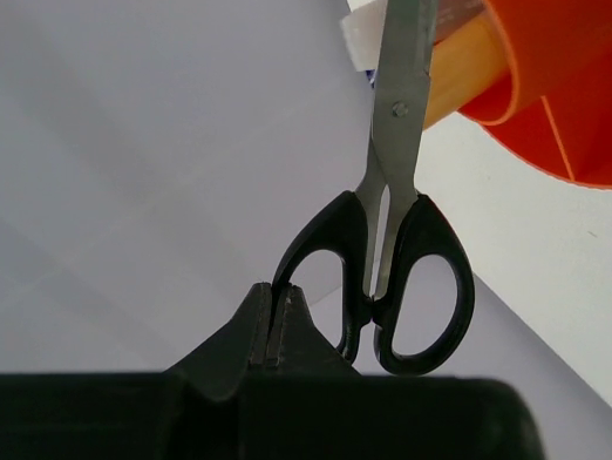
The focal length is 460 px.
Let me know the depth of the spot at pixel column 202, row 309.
around 78.0 cm
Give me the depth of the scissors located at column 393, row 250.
around 14.2 cm
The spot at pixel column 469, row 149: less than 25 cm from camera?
no
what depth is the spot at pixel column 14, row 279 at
around 60.6 cm
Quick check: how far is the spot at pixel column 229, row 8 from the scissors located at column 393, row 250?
around 47.8 cm
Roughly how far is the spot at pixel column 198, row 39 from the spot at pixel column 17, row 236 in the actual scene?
around 33.7 cm
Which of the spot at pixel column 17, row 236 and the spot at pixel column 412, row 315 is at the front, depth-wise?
the spot at pixel column 17, row 236
